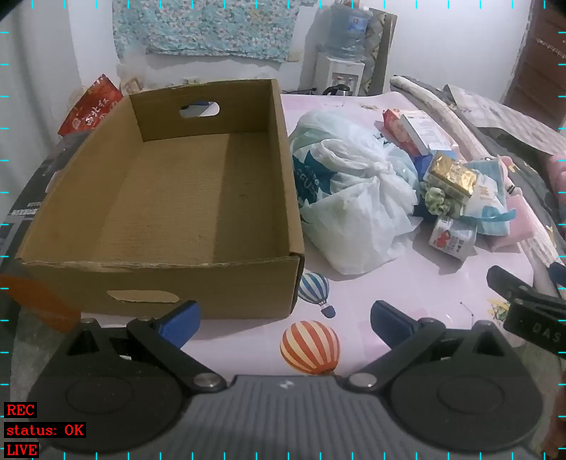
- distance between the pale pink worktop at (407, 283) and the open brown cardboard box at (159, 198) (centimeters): 37.4
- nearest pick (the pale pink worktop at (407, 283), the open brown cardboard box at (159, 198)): pale pink worktop
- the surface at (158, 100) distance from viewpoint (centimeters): 39.6
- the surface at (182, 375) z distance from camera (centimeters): 6.0
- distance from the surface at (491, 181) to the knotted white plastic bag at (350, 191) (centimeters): 26.0
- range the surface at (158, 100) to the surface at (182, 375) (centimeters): 49.3
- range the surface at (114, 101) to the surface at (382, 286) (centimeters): 153.6
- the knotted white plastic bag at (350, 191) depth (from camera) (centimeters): 28.3
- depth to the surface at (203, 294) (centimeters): 21.3
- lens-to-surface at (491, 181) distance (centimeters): 31.6
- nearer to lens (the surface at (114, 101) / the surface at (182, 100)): surface at (182, 100)
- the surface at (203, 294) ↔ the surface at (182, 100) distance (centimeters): 37.8
